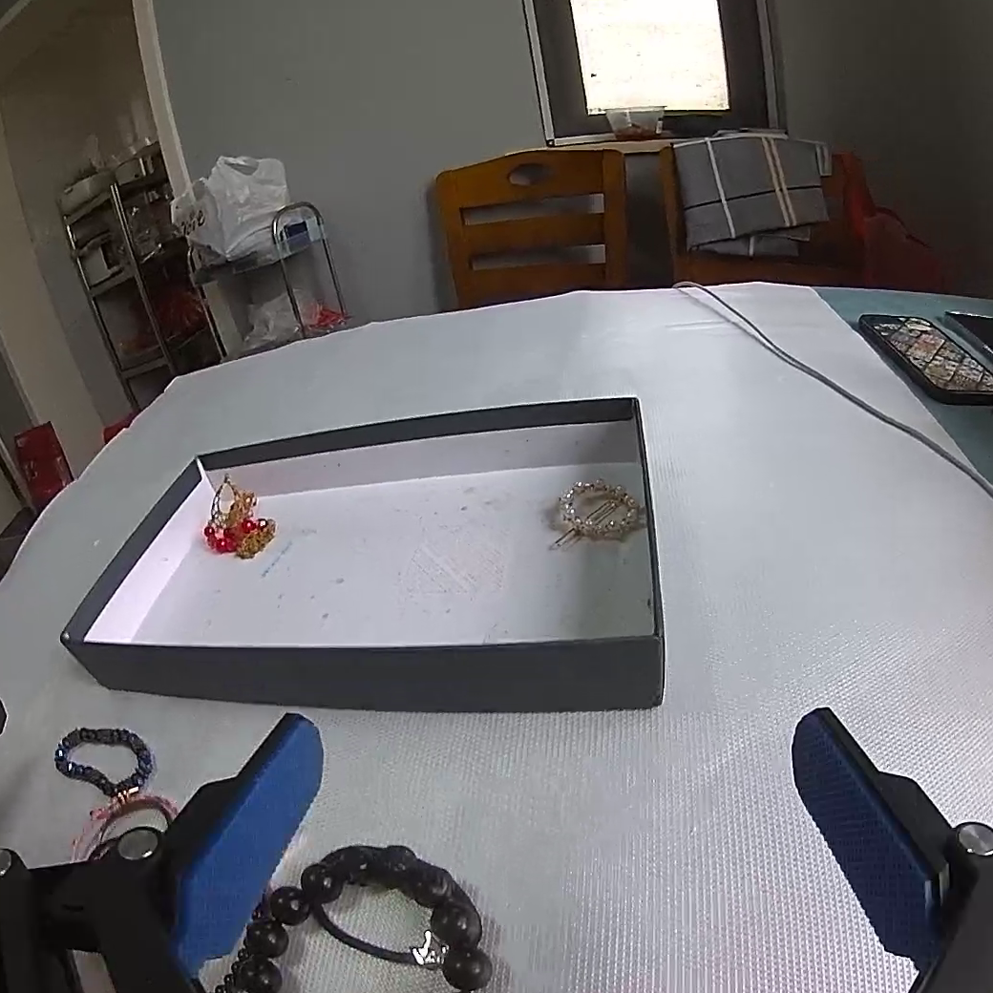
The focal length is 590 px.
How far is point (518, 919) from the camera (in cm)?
15.6
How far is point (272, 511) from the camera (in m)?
0.344
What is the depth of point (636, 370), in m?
0.422
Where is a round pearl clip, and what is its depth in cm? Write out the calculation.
Position in the image: (600, 508)
Endpoints: (558, 515), (641, 505)
Apparent size = sqrt((641 - 558)^2 + (515 - 505)^2) = 84 px
Physical size ≈ 4.1 cm
Depth = focal length * physical size / apparent size = 590 * 4.1 / 84 = 28.8 cm
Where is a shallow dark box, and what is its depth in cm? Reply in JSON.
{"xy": [388, 673], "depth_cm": 20.2}
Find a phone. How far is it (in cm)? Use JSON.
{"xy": [932, 358], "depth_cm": 37.8}
